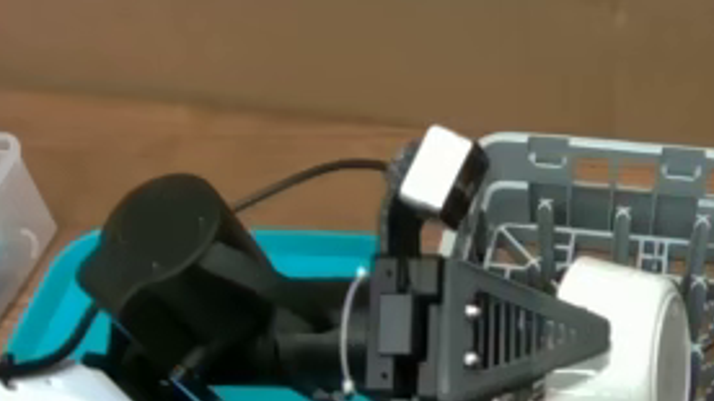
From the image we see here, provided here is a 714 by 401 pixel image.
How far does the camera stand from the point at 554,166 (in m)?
0.594

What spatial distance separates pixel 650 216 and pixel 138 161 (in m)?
0.478

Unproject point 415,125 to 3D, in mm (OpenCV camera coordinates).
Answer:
(56, -68, 792)

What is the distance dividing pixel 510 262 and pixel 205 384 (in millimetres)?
300

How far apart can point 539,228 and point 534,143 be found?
6.3 centimetres

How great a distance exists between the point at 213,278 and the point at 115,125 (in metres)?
0.552

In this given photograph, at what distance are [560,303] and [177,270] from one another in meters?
0.165

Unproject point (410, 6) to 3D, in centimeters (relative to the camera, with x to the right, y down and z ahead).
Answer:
(4.6, -15.7, 70.6)

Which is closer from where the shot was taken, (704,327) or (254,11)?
(704,327)

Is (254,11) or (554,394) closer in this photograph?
(554,394)

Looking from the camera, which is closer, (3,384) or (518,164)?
(3,384)

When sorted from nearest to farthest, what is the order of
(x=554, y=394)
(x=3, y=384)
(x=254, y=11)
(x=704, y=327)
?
(x=3, y=384)
(x=554, y=394)
(x=704, y=327)
(x=254, y=11)

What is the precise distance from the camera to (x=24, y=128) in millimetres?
900

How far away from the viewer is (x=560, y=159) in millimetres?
591

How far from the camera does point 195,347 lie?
0.386m

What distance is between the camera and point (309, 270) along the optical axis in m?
0.682

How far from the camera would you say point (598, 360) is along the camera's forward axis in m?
0.367

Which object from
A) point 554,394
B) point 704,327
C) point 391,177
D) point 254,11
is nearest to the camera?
point 554,394

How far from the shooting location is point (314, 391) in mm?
406

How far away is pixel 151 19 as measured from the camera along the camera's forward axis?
32.46 inches

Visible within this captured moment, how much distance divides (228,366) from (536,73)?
15.99 inches

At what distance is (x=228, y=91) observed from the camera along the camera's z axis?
852mm

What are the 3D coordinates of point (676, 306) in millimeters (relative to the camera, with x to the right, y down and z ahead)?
(151, 49, 378)
